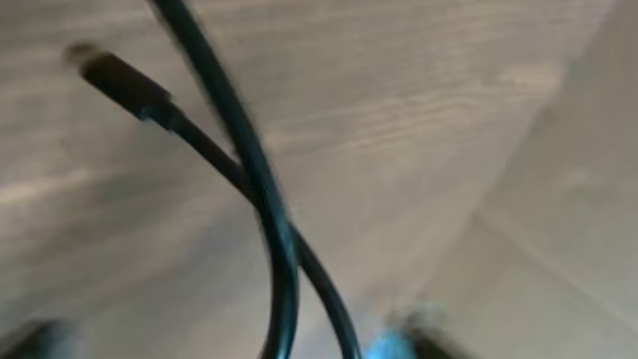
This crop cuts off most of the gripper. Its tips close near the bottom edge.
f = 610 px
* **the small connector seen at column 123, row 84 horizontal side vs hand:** Left.
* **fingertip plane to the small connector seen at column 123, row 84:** 4.0 in.
